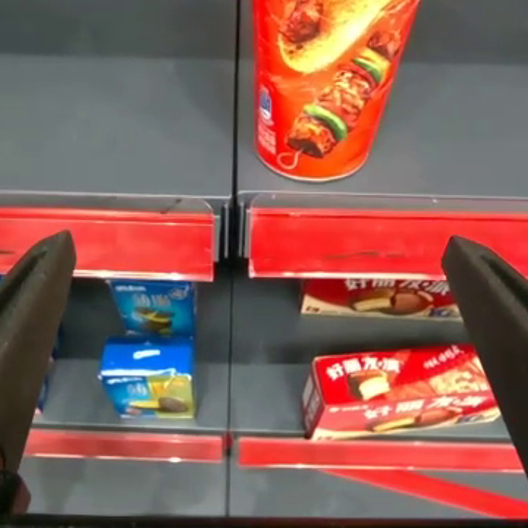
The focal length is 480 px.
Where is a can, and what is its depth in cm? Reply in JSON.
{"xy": [329, 43], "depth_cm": 20.2}
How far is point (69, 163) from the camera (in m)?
0.27
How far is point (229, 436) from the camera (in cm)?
56.2
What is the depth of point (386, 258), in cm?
25.5
